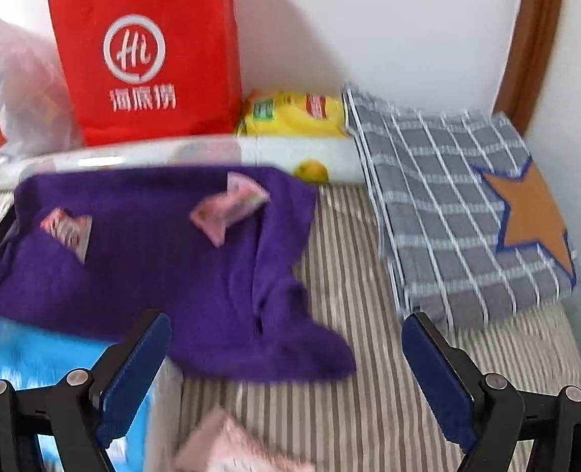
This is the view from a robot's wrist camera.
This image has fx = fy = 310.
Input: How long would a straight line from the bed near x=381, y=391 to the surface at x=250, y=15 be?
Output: roughly 47.0 centimetres
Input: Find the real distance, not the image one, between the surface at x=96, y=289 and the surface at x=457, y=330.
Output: roughly 32.2 centimetres
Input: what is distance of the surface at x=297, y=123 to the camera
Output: roughly 37.7 centimetres
